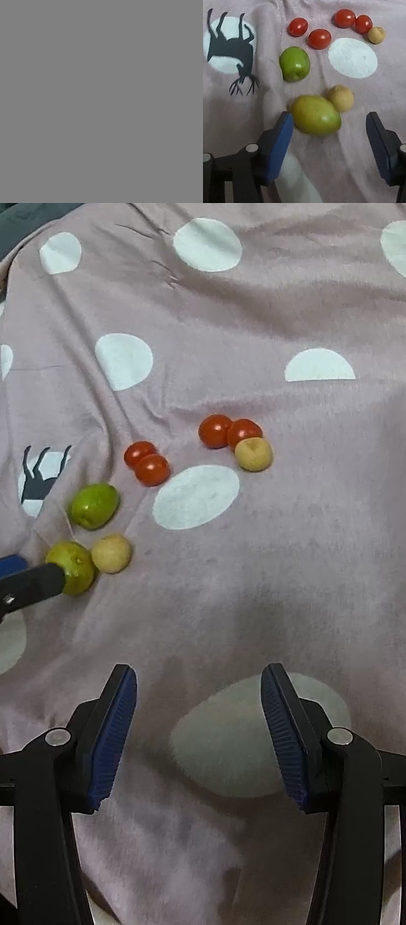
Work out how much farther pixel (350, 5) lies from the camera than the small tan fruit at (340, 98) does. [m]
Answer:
0.075 metres.
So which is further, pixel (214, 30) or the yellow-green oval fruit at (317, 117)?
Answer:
Pixel (214, 30).
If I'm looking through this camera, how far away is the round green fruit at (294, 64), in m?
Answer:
0.165 metres.
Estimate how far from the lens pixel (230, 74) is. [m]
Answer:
0.176 metres.
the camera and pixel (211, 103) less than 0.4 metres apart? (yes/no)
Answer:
Yes.
